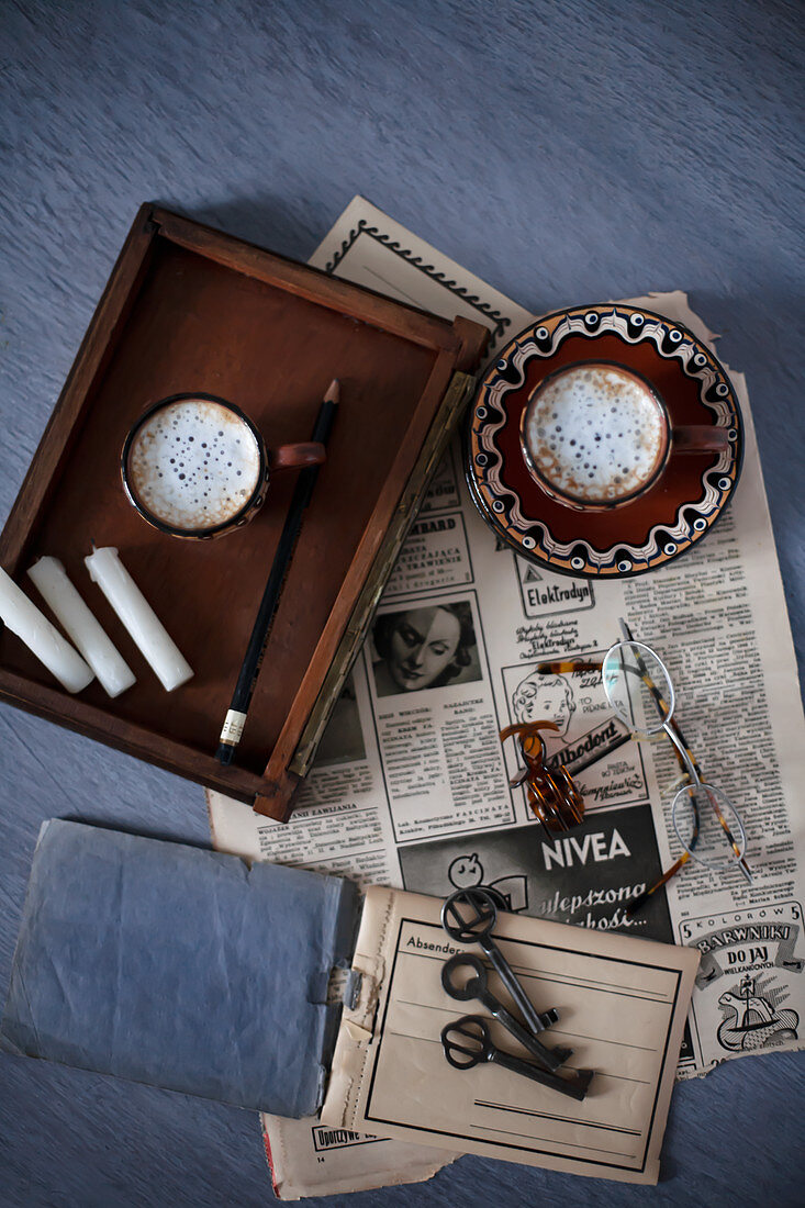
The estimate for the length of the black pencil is 175 mm.
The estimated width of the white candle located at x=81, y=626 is 14 mm.
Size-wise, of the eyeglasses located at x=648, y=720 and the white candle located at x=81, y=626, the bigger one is the eyeglasses.
